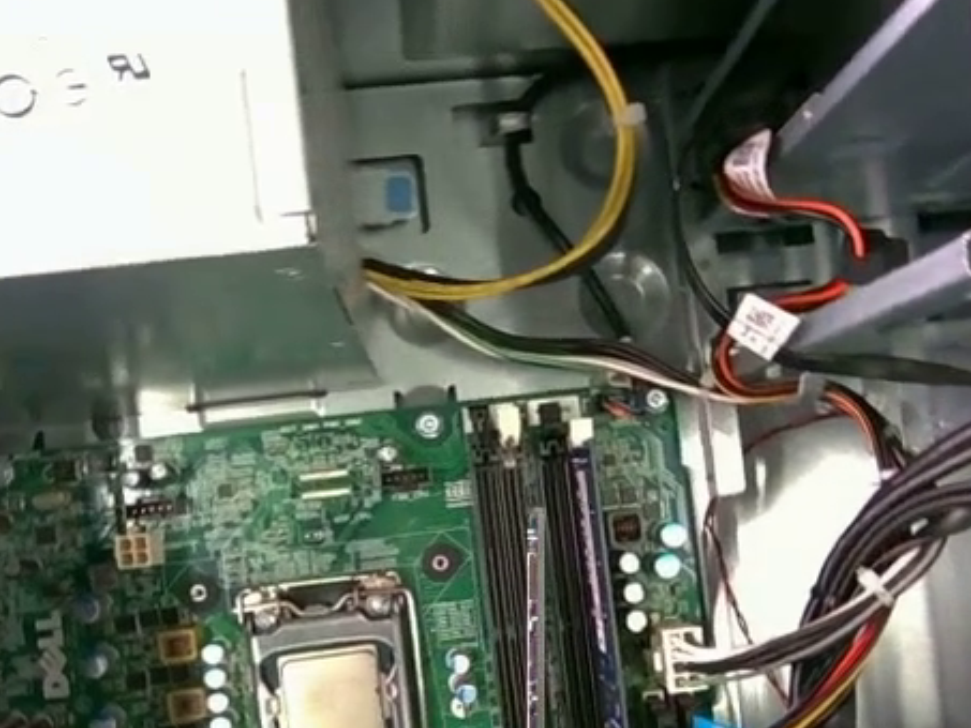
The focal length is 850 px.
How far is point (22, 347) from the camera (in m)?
0.166
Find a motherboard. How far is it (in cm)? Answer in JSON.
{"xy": [232, 656], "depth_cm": 26.0}
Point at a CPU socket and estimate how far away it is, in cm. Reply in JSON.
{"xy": [333, 641], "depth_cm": 25.9}
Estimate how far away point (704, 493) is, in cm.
28.0
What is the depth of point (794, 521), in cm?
28.6
